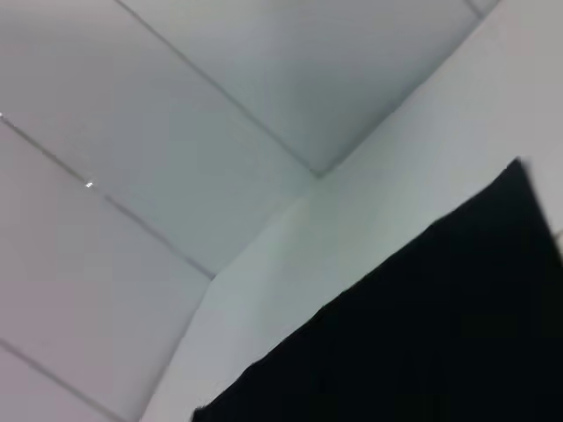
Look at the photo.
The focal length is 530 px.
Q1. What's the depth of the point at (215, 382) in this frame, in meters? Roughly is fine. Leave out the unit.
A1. 0.77

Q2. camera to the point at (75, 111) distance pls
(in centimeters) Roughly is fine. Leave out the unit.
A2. 105

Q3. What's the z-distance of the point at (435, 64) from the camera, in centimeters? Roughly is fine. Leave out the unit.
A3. 88

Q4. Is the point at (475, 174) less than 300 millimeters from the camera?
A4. no

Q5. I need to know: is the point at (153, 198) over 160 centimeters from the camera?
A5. no

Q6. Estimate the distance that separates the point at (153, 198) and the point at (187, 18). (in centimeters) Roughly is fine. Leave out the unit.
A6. 39

